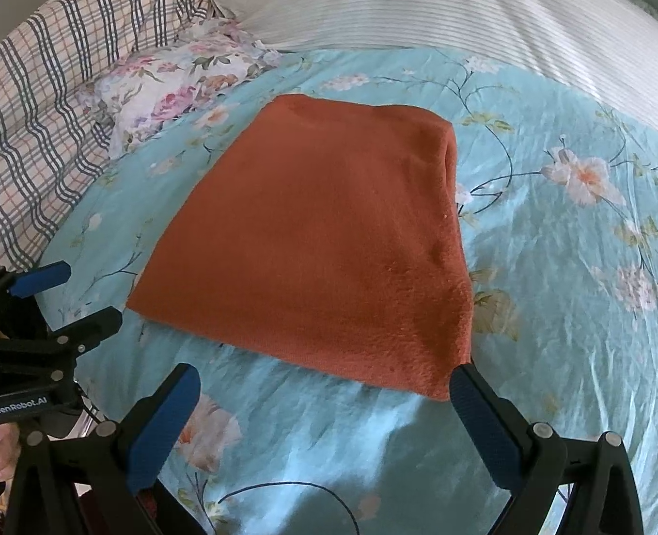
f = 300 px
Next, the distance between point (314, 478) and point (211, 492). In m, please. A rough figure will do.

0.07 meters.

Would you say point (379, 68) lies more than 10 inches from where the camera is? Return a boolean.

True

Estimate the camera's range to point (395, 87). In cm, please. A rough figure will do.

39 centimeters.

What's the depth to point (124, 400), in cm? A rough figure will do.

18 centimeters.

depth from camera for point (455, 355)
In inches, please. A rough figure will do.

5 inches.

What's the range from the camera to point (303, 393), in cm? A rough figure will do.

16 centimeters.

